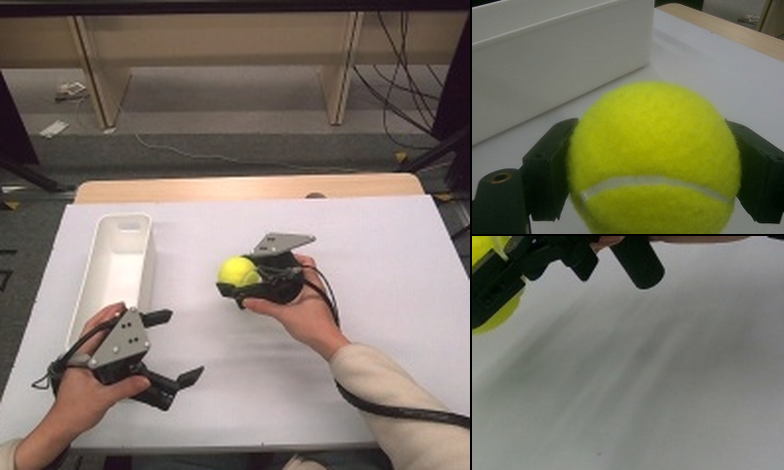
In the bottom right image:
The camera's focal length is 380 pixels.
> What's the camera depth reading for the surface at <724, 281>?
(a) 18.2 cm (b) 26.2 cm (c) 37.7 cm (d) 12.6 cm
(c) 37.7 cm
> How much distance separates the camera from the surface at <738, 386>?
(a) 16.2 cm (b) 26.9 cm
(b) 26.9 cm
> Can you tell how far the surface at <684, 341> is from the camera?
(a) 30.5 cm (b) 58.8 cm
(a) 30.5 cm
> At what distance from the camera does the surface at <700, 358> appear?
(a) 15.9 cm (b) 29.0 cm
(b) 29.0 cm
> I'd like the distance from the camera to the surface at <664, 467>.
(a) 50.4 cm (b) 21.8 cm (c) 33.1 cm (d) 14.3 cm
(b) 21.8 cm
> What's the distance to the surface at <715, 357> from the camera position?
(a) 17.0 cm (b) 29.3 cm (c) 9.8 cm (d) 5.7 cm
(b) 29.3 cm
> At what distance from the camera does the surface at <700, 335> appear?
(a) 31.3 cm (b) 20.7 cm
(a) 31.3 cm
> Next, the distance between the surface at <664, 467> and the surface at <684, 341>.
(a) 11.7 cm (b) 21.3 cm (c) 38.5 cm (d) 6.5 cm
(a) 11.7 cm
